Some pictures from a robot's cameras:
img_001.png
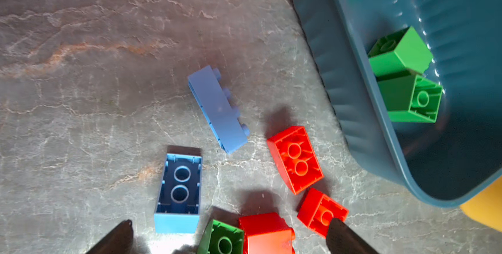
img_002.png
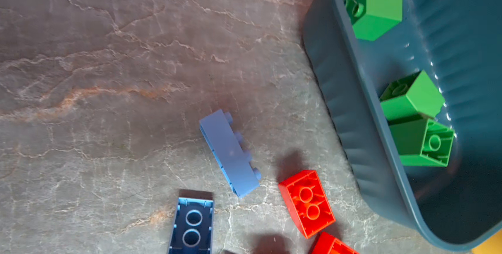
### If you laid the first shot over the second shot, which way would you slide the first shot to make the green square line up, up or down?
down

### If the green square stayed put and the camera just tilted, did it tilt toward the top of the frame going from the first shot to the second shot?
yes

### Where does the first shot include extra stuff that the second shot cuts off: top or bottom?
bottom

